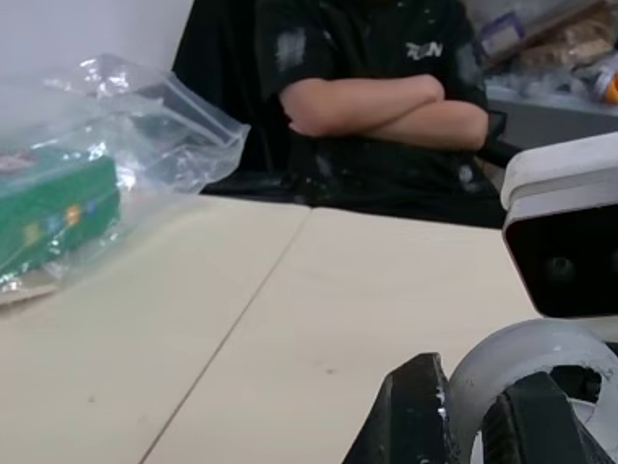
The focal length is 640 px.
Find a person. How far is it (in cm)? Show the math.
Pixel: (367, 67)
Edges: (281, 101), (480, 71)
Size in the image = √((480 − 281)² + (101 − 71)²) = 201 px
True size ≈ 32.9 cm
Distance = focal length × true size / size in the image = 640 × 32.9 / 201 = 104.8 cm
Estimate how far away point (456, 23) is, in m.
1.034
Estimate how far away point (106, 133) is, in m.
0.590
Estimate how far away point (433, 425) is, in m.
0.076
